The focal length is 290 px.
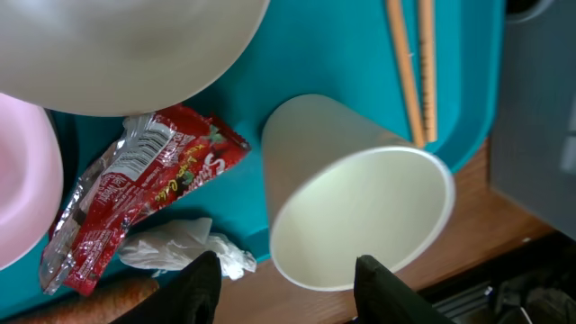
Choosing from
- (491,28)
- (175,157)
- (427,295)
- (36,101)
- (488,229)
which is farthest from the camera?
(427,295)

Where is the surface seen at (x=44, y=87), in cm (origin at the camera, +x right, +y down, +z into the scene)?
(-8.8, -2.7, 10.3)

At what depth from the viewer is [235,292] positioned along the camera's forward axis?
258 mm

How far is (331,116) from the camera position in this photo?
137mm

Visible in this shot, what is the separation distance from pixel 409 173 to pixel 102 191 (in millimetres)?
138

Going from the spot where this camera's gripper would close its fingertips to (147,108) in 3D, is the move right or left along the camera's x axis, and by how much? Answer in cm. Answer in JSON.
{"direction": "left", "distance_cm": 5.2}

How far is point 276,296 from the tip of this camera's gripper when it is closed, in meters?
0.201

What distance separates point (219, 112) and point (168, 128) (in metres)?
0.050

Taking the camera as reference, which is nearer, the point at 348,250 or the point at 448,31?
the point at 348,250

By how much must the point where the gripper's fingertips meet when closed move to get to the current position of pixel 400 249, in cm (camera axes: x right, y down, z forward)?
(5.3, 0.7, 4.1)

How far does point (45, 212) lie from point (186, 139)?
0.091 meters

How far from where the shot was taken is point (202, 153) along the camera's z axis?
0.493 feet

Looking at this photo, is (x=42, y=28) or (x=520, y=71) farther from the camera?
(x=520, y=71)

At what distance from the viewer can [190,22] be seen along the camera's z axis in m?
0.135

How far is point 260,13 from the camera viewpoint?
0.333 ft

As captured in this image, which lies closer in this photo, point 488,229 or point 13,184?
point 13,184

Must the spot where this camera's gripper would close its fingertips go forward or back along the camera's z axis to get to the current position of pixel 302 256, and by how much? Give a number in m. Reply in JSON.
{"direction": "forward", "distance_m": 0.039}

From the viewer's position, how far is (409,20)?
0.165m

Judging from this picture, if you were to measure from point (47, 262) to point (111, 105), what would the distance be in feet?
0.350

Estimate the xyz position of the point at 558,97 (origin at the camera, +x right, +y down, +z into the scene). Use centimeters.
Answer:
(15.2, -3.7, 16.3)

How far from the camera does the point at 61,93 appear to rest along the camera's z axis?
0.345 ft

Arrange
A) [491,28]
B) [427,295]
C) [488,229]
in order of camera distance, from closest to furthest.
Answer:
[491,28] → [488,229] → [427,295]

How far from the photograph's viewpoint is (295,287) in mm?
273

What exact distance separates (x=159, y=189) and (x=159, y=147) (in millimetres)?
37

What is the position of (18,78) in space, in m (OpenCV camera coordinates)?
(-0.094, -0.029, 0.100)

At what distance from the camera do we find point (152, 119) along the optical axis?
11.4cm
